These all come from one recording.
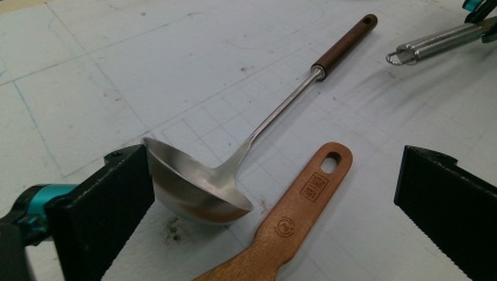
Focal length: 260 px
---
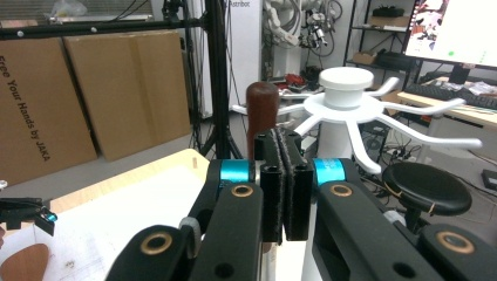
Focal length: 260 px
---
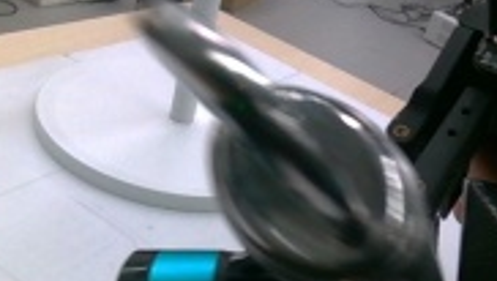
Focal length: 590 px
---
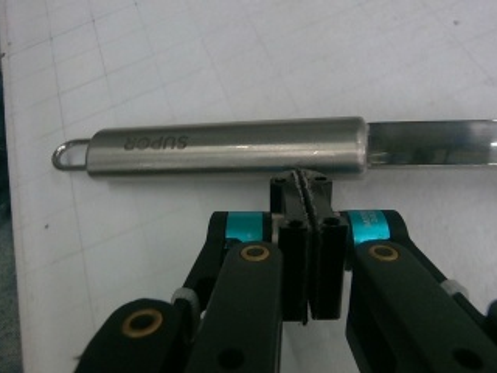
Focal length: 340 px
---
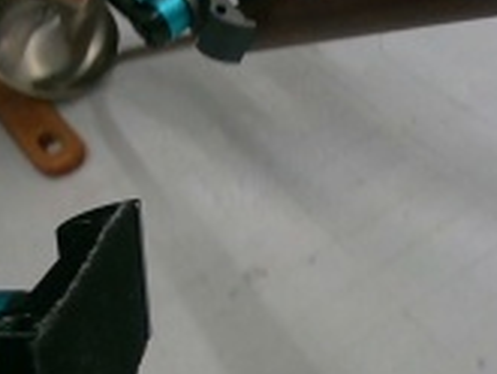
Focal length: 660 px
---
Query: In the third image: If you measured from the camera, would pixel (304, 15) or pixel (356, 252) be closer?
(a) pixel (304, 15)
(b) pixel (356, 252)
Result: b
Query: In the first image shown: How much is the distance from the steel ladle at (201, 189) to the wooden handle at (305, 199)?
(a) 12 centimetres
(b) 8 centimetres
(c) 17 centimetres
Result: b
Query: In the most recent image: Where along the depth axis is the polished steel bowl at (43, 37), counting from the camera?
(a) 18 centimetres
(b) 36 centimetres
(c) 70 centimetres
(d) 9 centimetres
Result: b
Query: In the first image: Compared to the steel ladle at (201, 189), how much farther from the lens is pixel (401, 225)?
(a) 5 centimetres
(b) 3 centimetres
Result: a
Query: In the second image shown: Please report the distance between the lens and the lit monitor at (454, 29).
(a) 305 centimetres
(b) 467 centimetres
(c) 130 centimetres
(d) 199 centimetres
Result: c
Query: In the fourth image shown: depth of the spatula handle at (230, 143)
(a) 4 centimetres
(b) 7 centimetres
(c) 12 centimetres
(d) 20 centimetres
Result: c
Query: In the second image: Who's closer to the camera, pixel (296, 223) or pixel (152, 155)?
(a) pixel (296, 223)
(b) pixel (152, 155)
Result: a
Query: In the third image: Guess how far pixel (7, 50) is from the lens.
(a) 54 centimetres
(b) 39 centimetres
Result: a
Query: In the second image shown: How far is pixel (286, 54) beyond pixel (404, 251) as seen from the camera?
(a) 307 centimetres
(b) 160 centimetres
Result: a
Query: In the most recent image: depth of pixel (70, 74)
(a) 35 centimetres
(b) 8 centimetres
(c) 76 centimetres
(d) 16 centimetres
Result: a
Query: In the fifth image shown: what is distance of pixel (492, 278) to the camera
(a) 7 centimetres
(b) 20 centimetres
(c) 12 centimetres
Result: b
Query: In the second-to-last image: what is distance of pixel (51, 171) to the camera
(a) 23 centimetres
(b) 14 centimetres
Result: b
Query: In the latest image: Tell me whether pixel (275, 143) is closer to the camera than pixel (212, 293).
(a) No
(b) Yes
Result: a
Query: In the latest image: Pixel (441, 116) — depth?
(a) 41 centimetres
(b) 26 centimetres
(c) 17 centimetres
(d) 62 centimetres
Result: b
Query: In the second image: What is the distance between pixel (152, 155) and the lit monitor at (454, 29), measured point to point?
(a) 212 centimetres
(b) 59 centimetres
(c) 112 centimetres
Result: a
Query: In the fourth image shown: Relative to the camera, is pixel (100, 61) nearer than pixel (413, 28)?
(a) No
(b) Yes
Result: a
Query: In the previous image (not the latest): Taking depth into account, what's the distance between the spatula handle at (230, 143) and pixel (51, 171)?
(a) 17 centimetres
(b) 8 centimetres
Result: b
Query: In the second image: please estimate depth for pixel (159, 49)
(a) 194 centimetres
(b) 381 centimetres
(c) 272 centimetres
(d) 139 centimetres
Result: a
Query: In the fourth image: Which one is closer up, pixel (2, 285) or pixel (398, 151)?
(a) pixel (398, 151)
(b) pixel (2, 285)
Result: a
